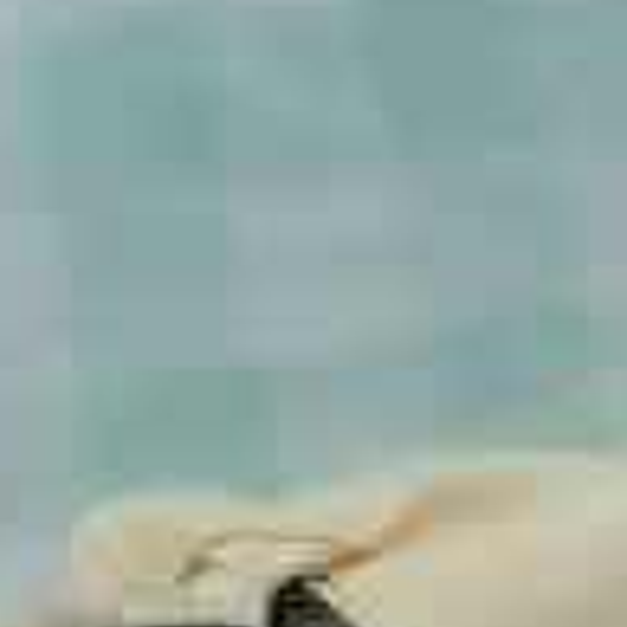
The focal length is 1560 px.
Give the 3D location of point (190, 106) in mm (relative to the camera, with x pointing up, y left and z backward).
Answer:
(45, 27, -342)

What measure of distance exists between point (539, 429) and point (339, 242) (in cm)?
6.1

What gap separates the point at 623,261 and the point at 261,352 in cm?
8.9

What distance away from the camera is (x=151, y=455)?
0.323 m

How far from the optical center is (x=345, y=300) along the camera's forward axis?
1.115 ft

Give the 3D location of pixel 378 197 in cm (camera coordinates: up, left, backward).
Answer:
(2.6, -1.4, -34.8)

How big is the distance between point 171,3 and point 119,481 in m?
0.107

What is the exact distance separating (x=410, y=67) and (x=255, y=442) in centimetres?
9.5

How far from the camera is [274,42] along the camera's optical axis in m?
0.350

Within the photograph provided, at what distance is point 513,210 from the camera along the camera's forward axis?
35.5 cm

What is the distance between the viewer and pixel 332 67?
0.353 metres

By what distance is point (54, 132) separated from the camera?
1.093ft

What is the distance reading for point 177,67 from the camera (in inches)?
13.50

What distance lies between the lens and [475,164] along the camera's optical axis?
35.6cm

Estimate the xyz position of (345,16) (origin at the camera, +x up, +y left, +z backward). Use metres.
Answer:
(0.067, -0.007, -0.356)

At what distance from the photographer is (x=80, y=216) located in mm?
331

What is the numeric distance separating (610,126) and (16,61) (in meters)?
0.137

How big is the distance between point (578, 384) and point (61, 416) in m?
0.116
